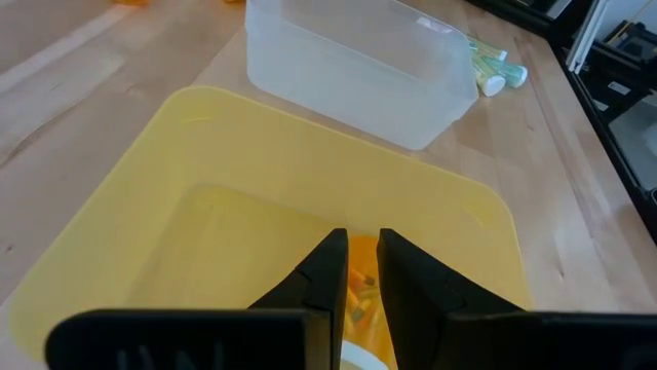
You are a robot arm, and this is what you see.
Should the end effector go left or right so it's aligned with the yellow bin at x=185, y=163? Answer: left
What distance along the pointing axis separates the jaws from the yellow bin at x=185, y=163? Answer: 3.6 inches
